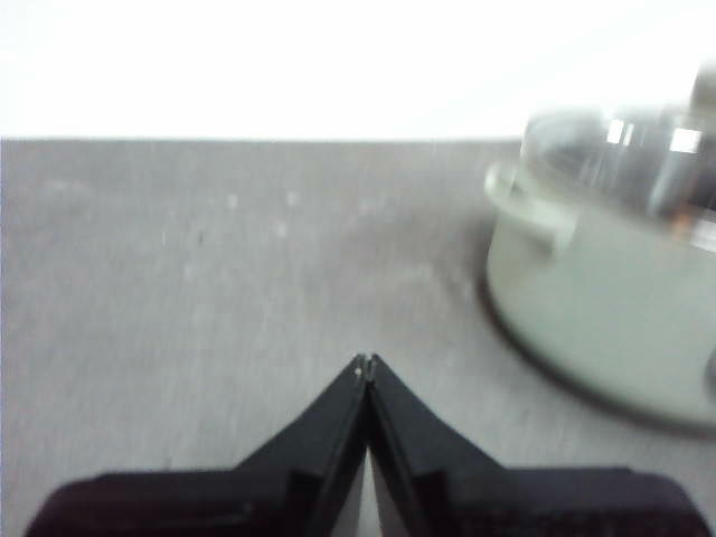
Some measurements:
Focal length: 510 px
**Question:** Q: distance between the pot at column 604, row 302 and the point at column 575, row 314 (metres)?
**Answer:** 0.022 m.

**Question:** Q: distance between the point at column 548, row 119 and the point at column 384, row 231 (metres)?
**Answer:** 0.195 m.

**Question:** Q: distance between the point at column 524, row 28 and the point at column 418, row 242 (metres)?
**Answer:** 0.419 m.

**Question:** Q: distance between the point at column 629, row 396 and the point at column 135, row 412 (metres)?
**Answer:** 0.305 m.

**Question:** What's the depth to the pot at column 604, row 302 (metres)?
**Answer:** 0.301 m.

